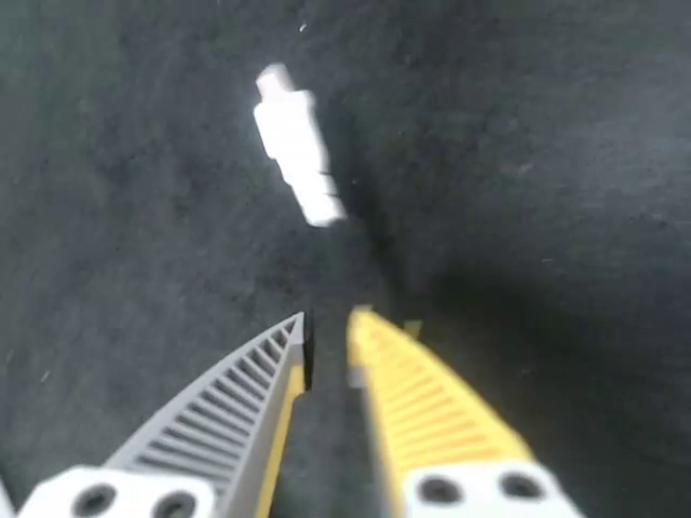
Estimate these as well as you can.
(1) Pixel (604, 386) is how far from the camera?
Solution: In this image, the depth of pixel (604, 386) is roughly 13.5 centimeters.
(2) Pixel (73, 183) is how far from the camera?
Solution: In this image, the depth of pixel (73, 183) is roughly 22.0 centimeters.
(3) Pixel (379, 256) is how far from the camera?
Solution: In this image, the depth of pixel (379, 256) is roughly 16.3 centimeters.
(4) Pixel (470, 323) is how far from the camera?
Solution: In this image, the depth of pixel (470, 323) is roughly 15.0 centimeters.
